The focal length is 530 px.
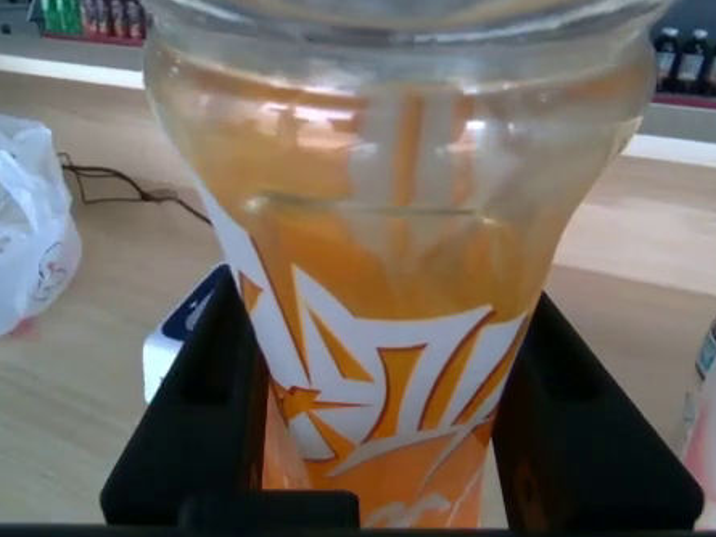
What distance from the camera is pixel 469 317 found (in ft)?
0.247

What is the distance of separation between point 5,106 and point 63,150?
10.0cm

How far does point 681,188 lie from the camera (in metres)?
0.491

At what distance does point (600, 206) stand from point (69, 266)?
513 mm

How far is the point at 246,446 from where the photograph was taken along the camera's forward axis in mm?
75

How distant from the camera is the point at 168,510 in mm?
65

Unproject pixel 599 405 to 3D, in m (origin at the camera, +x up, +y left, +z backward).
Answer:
(-0.020, -0.035, -0.080)

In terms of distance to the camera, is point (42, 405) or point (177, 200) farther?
point (177, 200)

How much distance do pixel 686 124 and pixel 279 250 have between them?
491mm

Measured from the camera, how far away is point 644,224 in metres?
0.517

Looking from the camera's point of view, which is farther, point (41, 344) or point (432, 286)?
point (41, 344)

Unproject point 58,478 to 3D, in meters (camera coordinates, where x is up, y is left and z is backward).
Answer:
(-0.130, 0.185, -0.316)

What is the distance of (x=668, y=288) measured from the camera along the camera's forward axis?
53.7 cm

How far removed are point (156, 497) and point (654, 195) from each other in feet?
1.763

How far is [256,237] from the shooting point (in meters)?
0.071

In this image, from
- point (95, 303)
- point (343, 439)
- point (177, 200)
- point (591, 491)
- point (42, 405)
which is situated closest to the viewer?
point (591, 491)

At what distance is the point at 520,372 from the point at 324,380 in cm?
3.4

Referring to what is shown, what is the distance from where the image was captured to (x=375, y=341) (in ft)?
0.248

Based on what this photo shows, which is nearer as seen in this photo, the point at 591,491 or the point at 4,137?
the point at 591,491

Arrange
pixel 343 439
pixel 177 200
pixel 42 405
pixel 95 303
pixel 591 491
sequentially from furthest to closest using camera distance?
pixel 177 200 > pixel 95 303 > pixel 42 405 > pixel 343 439 > pixel 591 491

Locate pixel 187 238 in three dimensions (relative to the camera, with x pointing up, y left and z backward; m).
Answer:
(0.033, 0.193, -0.586)

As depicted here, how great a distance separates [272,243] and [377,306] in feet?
0.055

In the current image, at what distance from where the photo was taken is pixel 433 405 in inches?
3.28
